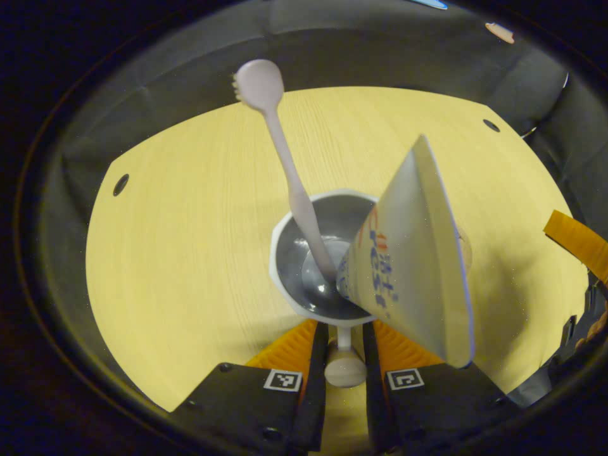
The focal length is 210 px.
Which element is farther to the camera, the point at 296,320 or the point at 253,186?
the point at 253,186

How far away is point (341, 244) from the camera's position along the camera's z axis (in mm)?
161

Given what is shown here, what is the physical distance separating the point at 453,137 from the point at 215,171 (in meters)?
0.344

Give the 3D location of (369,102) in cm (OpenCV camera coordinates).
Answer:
(9.5, -23.4, 25.3)

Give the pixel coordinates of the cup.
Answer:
[411, 262]

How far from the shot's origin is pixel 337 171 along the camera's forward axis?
0.204m

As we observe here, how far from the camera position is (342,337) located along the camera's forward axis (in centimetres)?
9.8

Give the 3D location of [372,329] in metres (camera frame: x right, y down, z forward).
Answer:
(0.039, 0.070, 0.101)

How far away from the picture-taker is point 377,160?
0.204 m

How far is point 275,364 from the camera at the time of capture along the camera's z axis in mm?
77

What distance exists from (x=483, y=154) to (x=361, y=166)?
0.217m

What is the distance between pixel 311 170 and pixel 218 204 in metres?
0.109

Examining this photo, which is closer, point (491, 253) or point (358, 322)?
point (358, 322)

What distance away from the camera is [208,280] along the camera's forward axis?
6.90 inches

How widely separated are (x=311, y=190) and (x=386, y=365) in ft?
0.588

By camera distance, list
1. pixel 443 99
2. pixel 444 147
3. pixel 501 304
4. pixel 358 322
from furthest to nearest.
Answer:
pixel 443 99 > pixel 444 147 > pixel 501 304 > pixel 358 322

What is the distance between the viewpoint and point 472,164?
0.191m

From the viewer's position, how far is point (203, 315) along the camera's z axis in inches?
6.42

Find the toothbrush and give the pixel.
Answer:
(300, 202)
